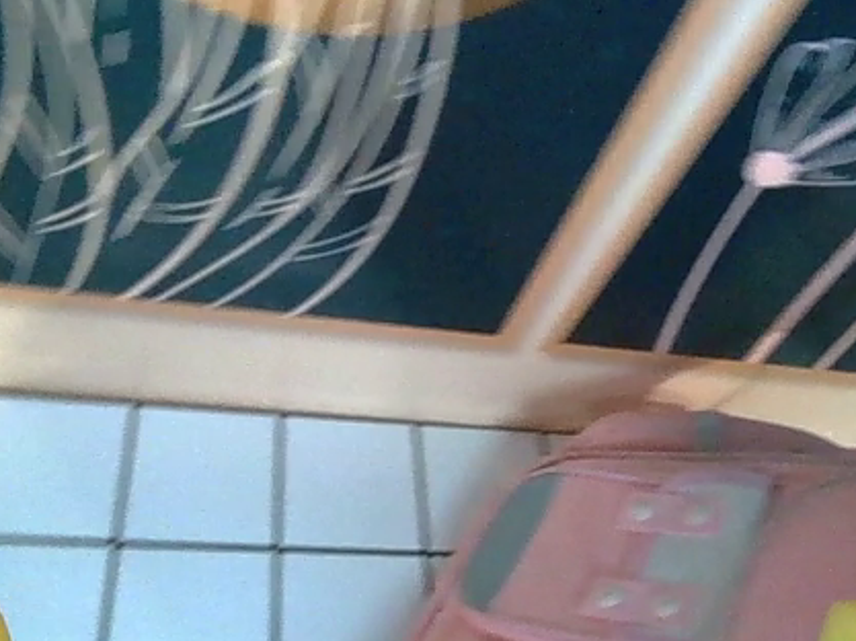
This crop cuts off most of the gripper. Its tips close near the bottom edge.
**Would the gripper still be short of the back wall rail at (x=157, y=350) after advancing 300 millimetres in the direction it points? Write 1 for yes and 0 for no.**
1

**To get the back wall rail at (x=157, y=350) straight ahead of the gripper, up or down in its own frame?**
down

